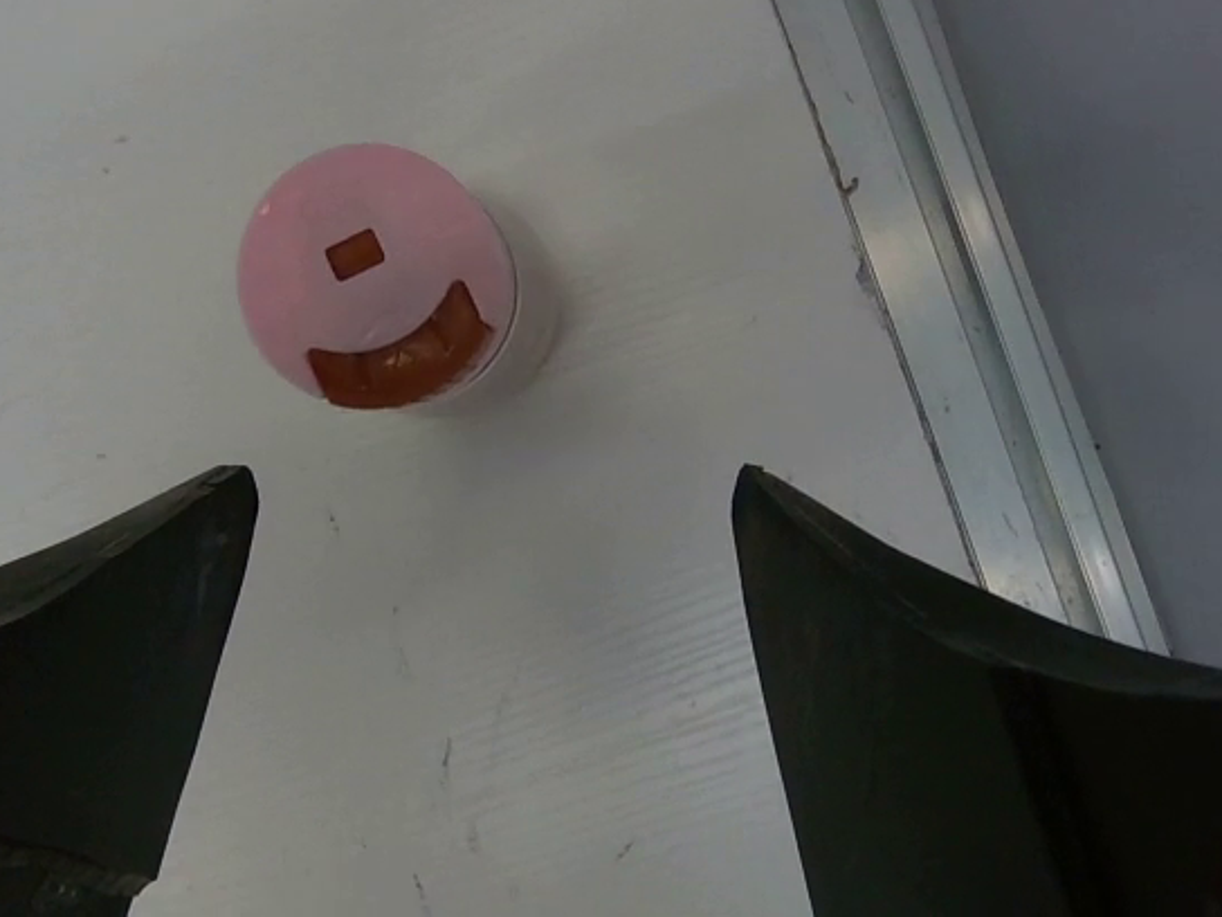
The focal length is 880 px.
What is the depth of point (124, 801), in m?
0.103
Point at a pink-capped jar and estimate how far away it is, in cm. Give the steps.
Position in the image: (385, 293)
Endpoints: (396, 147), (396, 407)
Size in pixels = 407 − 147 = 260 px
Physical size ≈ 4.5 cm
Distance from the camera = focal length × physical size ÷ size in pixels = 880 × 4.5 ÷ 260 = 15.2 cm
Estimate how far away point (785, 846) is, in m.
0.262
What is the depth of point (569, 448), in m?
0.260
